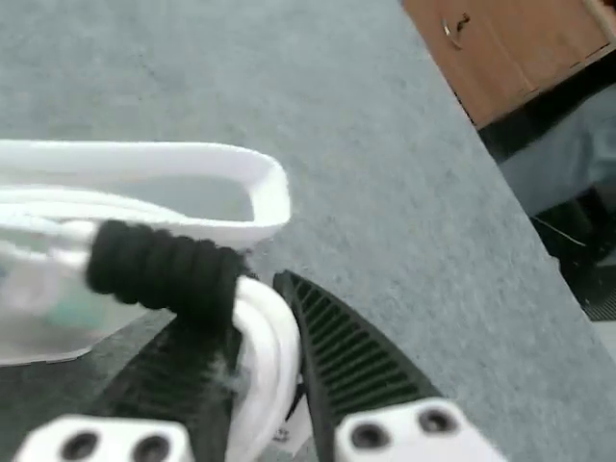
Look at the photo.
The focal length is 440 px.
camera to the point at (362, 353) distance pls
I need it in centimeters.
9.8 centimetres

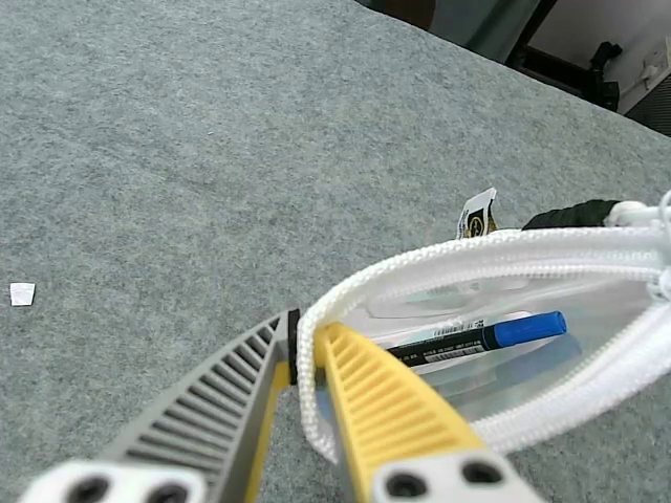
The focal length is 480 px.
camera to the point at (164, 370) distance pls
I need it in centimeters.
29.0 centimetres

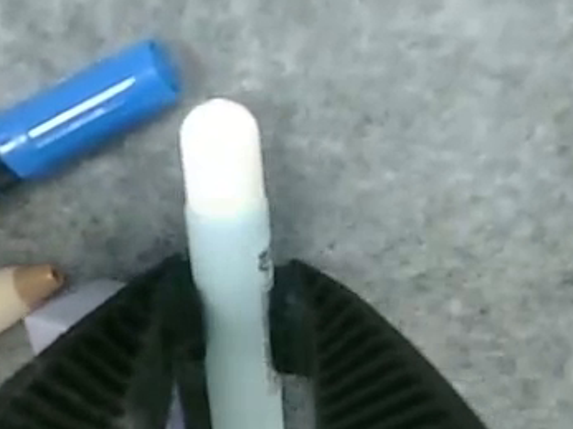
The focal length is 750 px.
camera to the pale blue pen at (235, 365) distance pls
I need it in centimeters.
12.7 centimetres

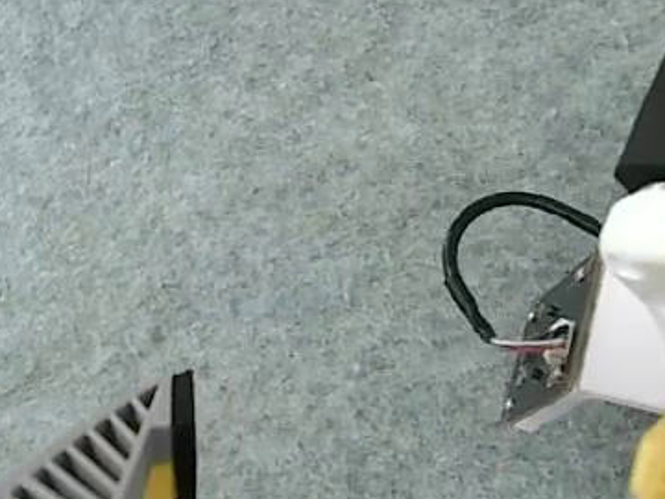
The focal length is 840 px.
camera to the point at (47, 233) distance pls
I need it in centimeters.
35.8 centimetres

